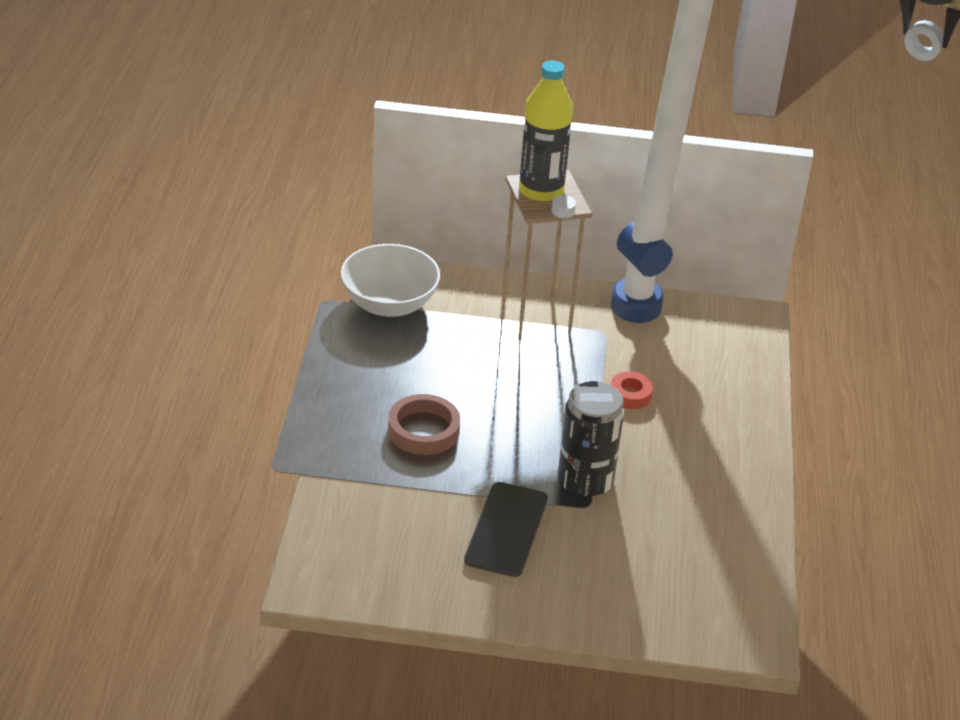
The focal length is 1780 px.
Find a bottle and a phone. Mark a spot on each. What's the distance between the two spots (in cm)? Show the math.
Bottle: at (546, 136), depth ≈ 245.3 cm
Phone: at (506, 529), depth ≈ 231.5 cm
Difference in the image plane ≈ 53.1 cm
Depth difference = 245.3 − 231.5 = 13.8 cm
Distance = √(difference in the image plane² + depth difference²) = √(53.1² + 13.8²) = 54.9 cm
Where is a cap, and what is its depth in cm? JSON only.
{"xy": [563, 206], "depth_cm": 248.5}
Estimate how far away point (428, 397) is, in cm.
248.5
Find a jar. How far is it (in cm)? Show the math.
Location: (590, 438)
Edges: (584, 495), (598, 381)
Size in pixels = √((598 − 584)² + (495 − 381)²) = 115 px
Real size ≈ 15.7 cm
Depth = focal length × real size ÷ size in pixels = 1780 × 15.7 ÷ 115 = 243.0 cm
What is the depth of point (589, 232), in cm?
288.7
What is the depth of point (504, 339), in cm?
263.3
